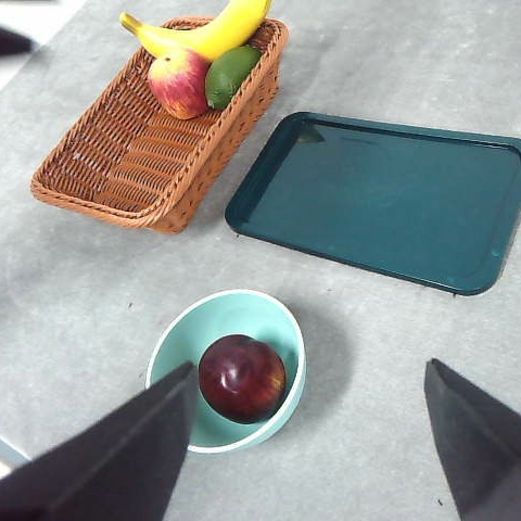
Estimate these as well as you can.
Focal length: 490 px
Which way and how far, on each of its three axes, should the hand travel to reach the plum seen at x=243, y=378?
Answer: left: 46 millimeters, then down: 127 millimeters, then forward: 181 millimeters
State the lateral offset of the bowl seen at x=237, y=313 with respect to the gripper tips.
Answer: left: 59 millimeters
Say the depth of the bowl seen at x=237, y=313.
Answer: 398 millimeters
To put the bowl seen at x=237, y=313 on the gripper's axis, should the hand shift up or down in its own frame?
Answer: down
